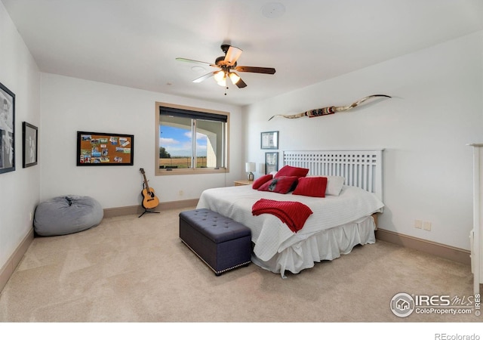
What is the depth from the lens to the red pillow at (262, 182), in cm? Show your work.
Opposite edges: (252, 188), (272, 174)
Real size across the view: about 42.6 cm
Apparent size = sqrt((272 - 252)^2 + (188 - 174)^2) = 24 px
Focal length: about 220 px
Depth = focal length * real size / apparent size = 220 * 42.6 / 24 = 390.5 cm
